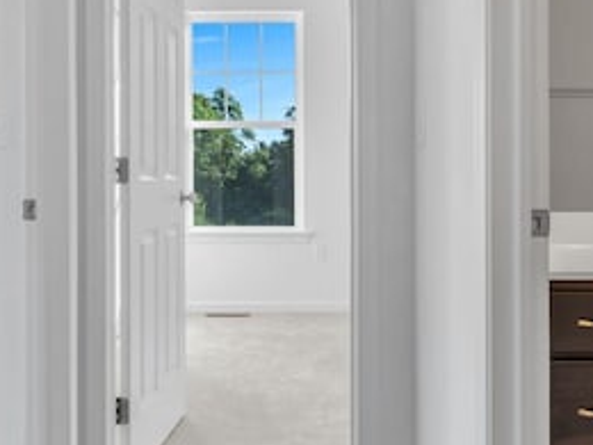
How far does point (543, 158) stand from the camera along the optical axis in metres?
1.87

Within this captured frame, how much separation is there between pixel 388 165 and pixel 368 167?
0.21ft

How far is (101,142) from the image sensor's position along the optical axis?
2665 millimetres

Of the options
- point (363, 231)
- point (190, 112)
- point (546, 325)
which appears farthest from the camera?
point (190, 112)

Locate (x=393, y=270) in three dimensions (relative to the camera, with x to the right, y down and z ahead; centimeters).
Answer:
(29, 14, 275)

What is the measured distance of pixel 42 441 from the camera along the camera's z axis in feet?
8.27

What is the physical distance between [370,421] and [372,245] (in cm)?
53

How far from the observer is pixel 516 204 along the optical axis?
1.88 m

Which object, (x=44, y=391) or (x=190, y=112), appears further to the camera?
(x=190, y=112)

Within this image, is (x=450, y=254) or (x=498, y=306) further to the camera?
(x=450, y=254)

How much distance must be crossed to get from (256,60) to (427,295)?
4.10m

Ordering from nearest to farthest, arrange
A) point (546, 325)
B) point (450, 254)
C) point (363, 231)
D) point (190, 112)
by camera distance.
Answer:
point (546, 325)
point (450, 254)
point (363, 231)
point (190, 112)

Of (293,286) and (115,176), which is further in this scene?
(293,286)

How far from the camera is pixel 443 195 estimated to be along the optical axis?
2.35m

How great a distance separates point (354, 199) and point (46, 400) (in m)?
1.07

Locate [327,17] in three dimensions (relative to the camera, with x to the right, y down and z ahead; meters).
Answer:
(0.21, -1.46, 6.33)

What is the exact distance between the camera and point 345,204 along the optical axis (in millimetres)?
6435

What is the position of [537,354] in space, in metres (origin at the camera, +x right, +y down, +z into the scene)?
(0.48, 0.26, 1.89)

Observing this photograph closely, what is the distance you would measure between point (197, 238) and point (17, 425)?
3797 millimetres

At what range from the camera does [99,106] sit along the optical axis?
2.65 meters

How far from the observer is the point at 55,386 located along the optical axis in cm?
251

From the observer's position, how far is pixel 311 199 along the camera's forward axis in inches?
254

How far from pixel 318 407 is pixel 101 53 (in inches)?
79.2
